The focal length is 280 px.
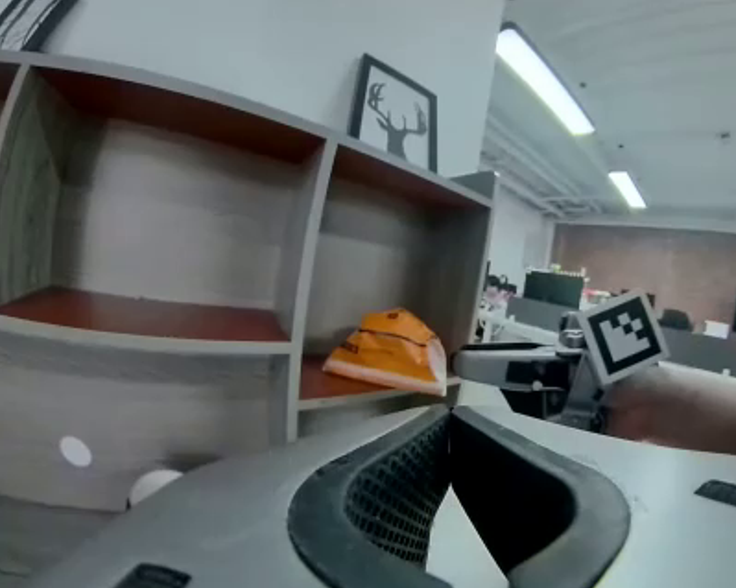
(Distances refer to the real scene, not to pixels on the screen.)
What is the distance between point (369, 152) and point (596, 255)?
4.99 meters

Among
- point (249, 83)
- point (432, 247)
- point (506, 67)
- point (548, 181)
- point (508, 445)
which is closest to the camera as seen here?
point (508, 445)

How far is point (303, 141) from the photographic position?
27.4 cm

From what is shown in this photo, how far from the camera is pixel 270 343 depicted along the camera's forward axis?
0.900 ft

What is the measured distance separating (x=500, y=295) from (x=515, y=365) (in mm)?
2846

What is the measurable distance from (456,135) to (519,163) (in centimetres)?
350.1

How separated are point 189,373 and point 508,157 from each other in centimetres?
387.8

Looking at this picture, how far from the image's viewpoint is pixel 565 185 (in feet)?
10.29

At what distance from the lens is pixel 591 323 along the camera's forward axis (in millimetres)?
177

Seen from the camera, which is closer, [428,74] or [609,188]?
[428,74]

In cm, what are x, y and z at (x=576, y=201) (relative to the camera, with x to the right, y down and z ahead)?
(316.9, -143.5, 337.7)

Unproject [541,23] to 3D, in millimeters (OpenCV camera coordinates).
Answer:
(1003, -1776, 1088)

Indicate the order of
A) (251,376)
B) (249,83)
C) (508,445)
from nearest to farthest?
(508,445), (249,83), (251,376)

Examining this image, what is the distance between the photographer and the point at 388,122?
370mm

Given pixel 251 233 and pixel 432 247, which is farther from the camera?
pixel 432 247

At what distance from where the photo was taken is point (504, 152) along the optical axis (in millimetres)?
2972

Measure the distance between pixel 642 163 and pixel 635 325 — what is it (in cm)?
379.4

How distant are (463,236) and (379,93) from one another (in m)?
0.26

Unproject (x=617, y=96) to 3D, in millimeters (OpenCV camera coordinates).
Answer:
(1944, -1645, 1361)

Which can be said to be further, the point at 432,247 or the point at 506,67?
the point at 506,67

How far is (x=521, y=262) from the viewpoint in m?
4.11

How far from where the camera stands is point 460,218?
1.405 ft

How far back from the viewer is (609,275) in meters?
3.38
